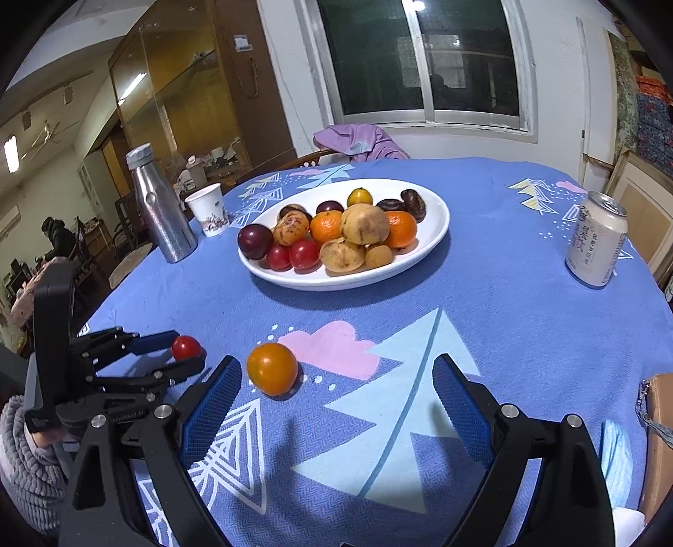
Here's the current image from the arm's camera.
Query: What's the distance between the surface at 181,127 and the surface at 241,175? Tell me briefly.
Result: About 26.0 in, straight-line.
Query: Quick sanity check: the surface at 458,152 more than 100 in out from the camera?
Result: No.
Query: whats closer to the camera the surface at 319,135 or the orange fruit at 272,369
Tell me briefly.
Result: The orange fruit at 272,369 is the nearer one.
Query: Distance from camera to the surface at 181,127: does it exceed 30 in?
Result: Yes.
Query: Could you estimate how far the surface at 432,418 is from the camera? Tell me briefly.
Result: 5.8 in or so.
